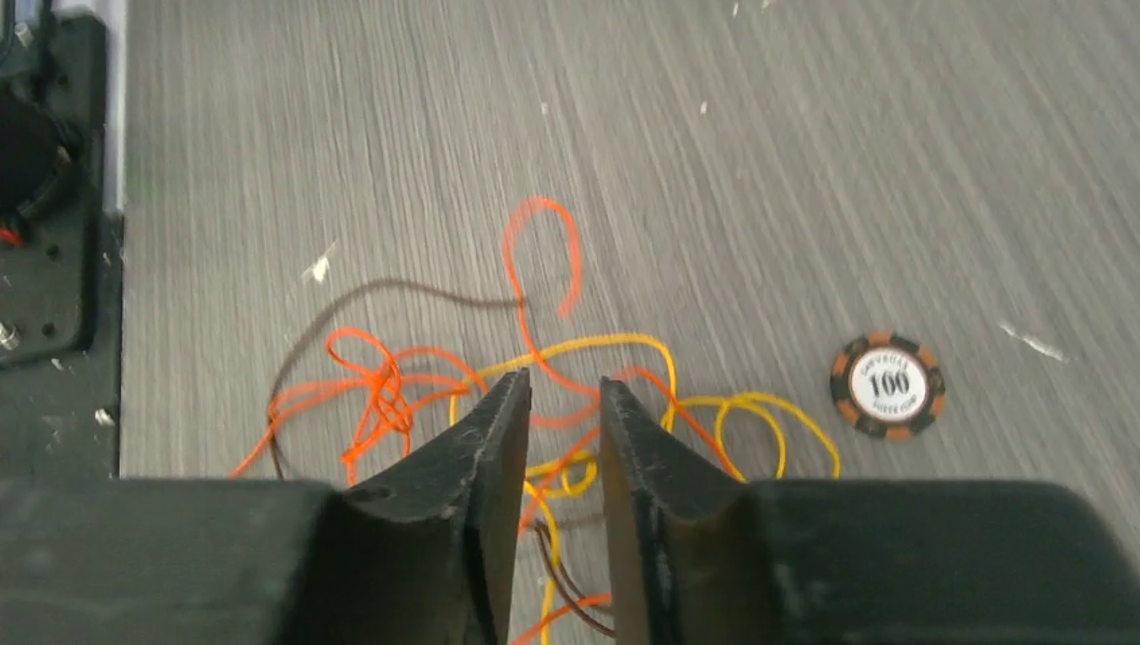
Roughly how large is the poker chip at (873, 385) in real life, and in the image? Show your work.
Actual size ≈ 4.0 cm
Opposite edges: (831, 385), (944, 385)
Apparent size = 944 - 831 = 113 px
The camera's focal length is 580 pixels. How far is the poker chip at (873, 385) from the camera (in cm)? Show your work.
Depth = focal length × actual size / apparent size = 580 × 4.0 / 113 = 20.5 cm
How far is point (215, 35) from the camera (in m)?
0.316
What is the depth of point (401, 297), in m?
0.256
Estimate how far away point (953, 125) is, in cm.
24.2
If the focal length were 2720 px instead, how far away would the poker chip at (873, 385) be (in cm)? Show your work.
Depth = focal length × actual size / apparent size = 2720 × 4.0 / 113 = 96.3 cm
